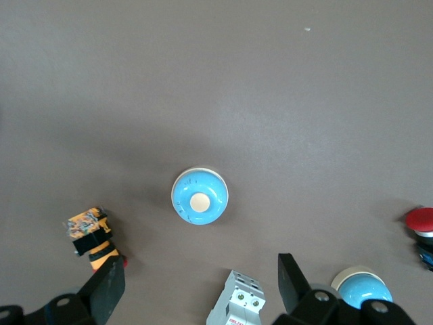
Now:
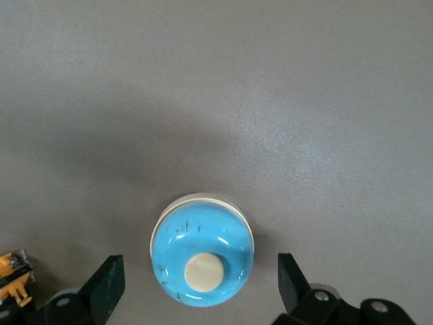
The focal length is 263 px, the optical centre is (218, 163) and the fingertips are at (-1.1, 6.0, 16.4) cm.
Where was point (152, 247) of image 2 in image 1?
[172, 195]
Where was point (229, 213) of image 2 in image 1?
[212, 175]
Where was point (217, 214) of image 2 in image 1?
[205, 175]
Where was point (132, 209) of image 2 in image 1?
[159, 178]
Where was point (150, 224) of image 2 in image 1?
[170, 185]
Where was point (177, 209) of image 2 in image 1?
[184, 175]
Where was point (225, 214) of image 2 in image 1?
[210, 175]
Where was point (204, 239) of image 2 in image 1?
[199, 186]
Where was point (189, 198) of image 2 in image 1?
[190, 169]
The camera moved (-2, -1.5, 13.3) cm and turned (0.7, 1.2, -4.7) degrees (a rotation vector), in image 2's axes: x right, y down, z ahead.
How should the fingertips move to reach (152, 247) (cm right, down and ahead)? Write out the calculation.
Same point in image 1: (172, 195)
Lens distortion: small
With the camera's turn undone = (172, 195) rotated by (-0.7, -1.2, 4.7) degrees = (164, 194)
Disparity in y = 194 - 247 = -53 px
Pixels from centre = 194 - 163 = 31 px
Depth = (focal length · move down - pixels from centre · move ahead) / disparity = (263 · (-1.5) - 31 · 13.3) / (-53) = (-394.5 - 412.3) / (-53) = -806.8 / (-53) = 15.2 cm
Right of the camera = (x - centre x) · depth / focal length = (152 - 218) · 15.2 / 263 = -3.8 cm
Down from the camera = (y - centre y) · depth / focal length = (247 - 163) · 15.2 / 263 = 4.9 cm
Offset = (right, down, depth) - fingertips = (-3.8, 4.9, 15.2) - (-1.1, 6.0, 16.4) = (-2.7, -1.1, -1.2) cm
Is that point where the fingertips would close? maybe
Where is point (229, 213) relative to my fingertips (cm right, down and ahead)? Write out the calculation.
Same point in image 1: (212, 175)
Lens distortion: small
With the camera's turn undone = (212, 175) rotated by (-0.7, -1.2, 4.7) degrees = (205, 177)
Disparity in y = 177 - 213 = -36 px
Pixels from centre = 177 - 163 = 14 px
Depth = (focal length · move down - pixels from centre · move ahead) / disparity = (263 · (-1.5) - 14 · 13.3) / (-36) = (-394.5 - 186.2) / (-36) = -580.7 / (-36) = 16.1 cm
Right of the camera = (x - centre x) · depth / focal length = (229 - 218) · 16.1 / 263 = 0.7 cm
Down from the camera = (y - centre y) · depth / focal length = (213 - 163) · 16.1 / 263 = 3.1 cm
Offset = (right, down, depth) - fingertips = (0.7, 3.1, 16.1) - (-1.1, 6.0, 16.4) = (1.8, -2.9, -0.3) cm
Is that point where the fingertips would close? no
